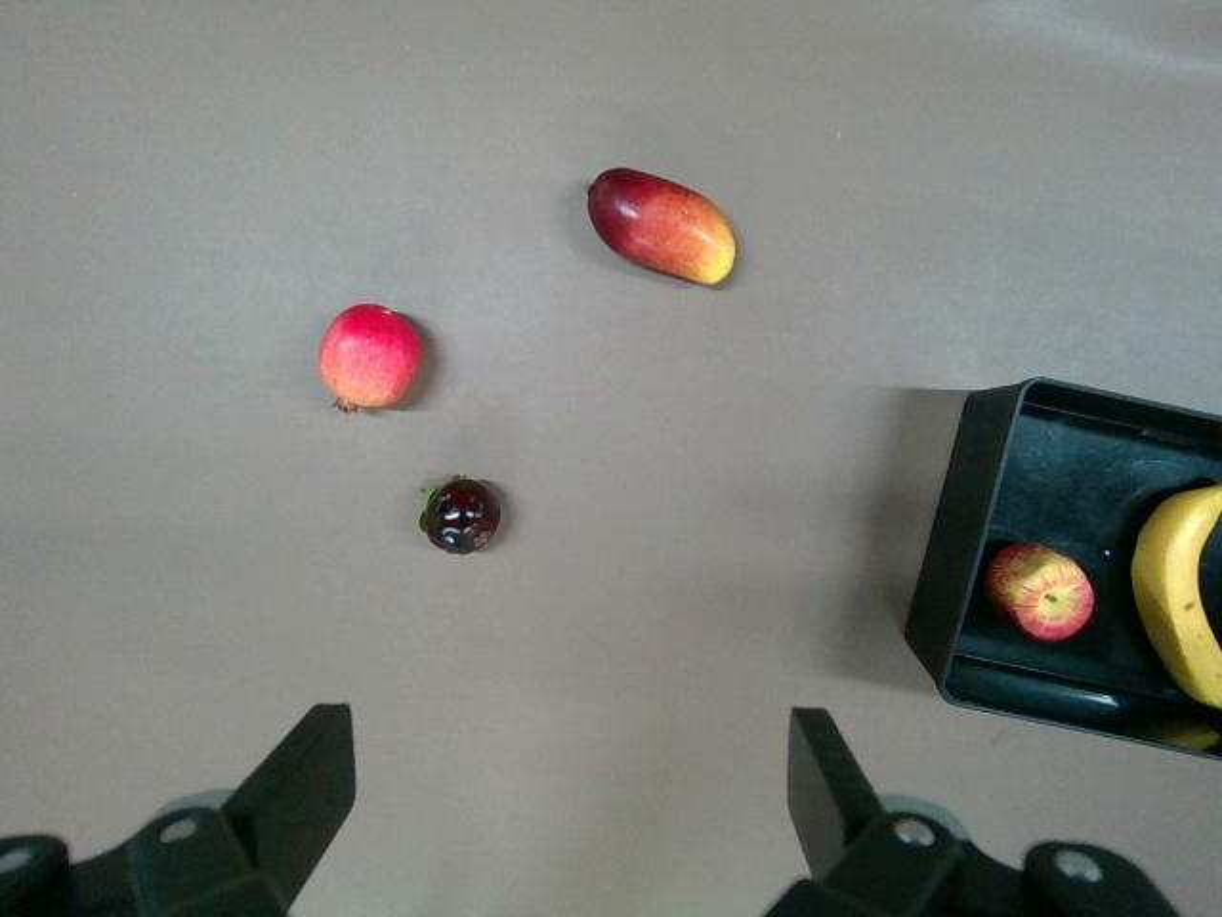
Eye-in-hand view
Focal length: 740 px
> How long do you think the oblong red-yellow fruit at pixel column 652, row 220 is in centimetres? Digits only.
11.7
> Find the depth of the banana at pixel column 1173, row 535. Measure in centimetres. Digits only.
58.4
> What's the grasp width for the oblong red-yellow fruit at pixel column 652, row 220 in centimetres? Digits only.
6.2
